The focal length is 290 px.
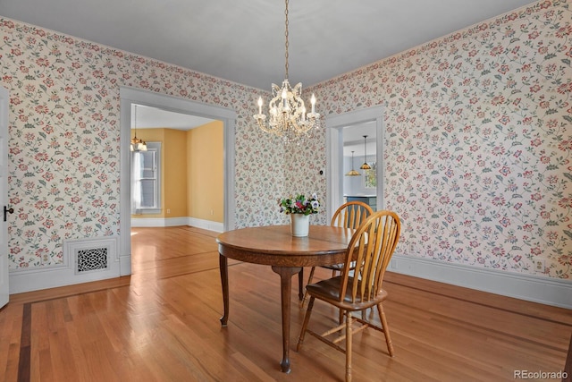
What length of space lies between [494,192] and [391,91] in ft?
5.70

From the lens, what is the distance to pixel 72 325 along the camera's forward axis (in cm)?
227

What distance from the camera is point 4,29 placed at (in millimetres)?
2947

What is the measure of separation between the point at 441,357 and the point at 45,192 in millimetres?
3983

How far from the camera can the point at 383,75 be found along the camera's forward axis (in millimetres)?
3877

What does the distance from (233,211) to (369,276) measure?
327 cm

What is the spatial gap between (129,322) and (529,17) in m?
4.54

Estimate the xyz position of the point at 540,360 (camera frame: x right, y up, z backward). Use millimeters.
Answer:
(1584, -1052, -1790)

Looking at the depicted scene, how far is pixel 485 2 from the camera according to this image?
8.85 feet

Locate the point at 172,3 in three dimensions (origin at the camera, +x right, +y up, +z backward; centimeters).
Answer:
(-105, 174, -266)

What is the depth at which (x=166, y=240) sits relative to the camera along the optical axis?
5.98m

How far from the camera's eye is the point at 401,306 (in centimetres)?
263

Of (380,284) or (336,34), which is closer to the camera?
(380,284)

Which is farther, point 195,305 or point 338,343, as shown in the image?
point 195,305

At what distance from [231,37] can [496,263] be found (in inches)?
148

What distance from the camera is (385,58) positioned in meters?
3.84

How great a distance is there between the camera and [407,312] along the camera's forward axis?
2.50 metres

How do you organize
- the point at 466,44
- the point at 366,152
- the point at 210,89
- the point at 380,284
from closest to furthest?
the point at 380,284
the point at 466,44
the point at 210,89
the point at 366,152

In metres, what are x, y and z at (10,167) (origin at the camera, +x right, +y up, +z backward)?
(-2.84, 0.24, -2.96)

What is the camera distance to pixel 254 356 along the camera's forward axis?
184cm

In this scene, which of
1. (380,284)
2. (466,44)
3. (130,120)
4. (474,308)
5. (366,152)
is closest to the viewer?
(380,284)

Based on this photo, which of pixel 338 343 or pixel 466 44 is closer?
pixel 338 343

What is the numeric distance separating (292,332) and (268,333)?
181 mm
